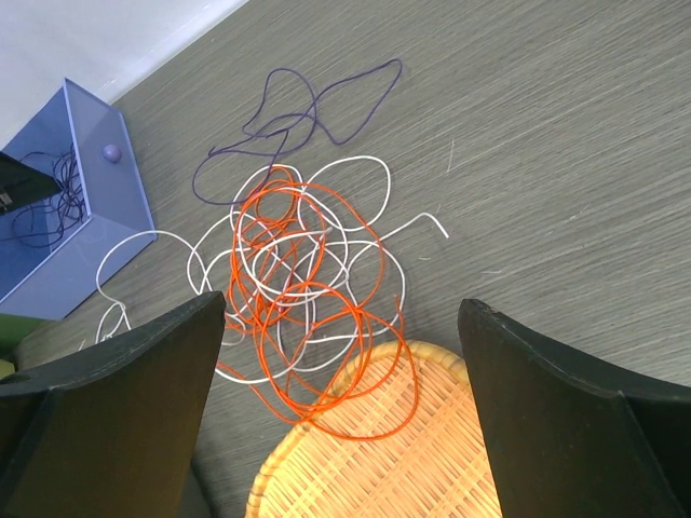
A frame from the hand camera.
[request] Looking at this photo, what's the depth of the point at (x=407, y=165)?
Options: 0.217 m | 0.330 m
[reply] 0.330 m
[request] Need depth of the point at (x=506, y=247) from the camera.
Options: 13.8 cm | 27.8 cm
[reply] 27.8 cm
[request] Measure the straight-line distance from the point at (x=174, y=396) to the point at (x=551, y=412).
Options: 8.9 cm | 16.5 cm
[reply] 8.9 cm
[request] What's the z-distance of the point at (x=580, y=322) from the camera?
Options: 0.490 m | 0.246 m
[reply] 0.246 m
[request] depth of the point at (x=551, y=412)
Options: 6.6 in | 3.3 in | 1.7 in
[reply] 3.3 in
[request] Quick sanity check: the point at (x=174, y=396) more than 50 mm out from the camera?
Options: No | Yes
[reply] Yes
